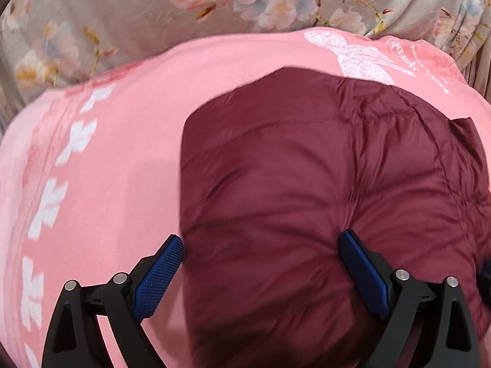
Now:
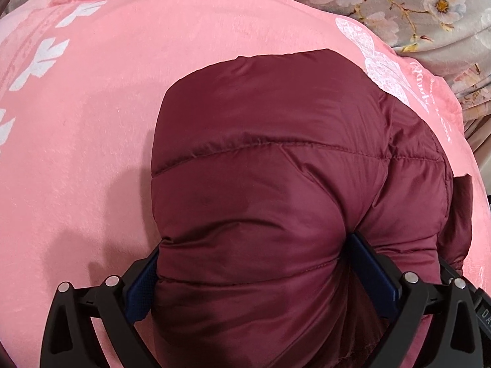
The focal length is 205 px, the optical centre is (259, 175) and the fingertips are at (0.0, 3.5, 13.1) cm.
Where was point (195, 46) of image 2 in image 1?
[196, 101]
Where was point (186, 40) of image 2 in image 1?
[188, 98]
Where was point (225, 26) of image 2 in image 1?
[213, 78]
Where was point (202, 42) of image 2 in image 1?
[200, 96]
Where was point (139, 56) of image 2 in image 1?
[157, 121]
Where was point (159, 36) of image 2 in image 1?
[167, 102]
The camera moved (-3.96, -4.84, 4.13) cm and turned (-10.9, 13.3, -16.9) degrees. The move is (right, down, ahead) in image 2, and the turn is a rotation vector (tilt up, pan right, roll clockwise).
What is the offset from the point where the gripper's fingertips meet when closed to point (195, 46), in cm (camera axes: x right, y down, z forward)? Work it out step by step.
In image 1: (196, 101)
Lens distortion: too large to triangulate
Depth: about 19.6 cm
Right of the camera: about -7.5 cm
Down from the camera: about -15.2 cm
Offset = (right, down, depth) - fingertips = (-7.5, -15.2, 19.6) - (0.0, 3.5, 13.1) = (-7.5, -18.7, 6.5) cm
Would the fingertips close on that exact spot? no
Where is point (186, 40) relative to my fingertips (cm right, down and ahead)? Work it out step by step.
In image 1: (188, 98)
Lens distortion: too large to triangulate
Depth: about 19.6 cm
Right of the camera: about -8.8 cm
Down from the camera: about -16.4 cm
Offset = (right, down, depth) - fingertips = (-8.8, -16.4, 19.6) - (0.0, 3.5, 13.1) = (-8.8, -19.9, 6.5) cm
Would the fingertips close on that exact spot? no
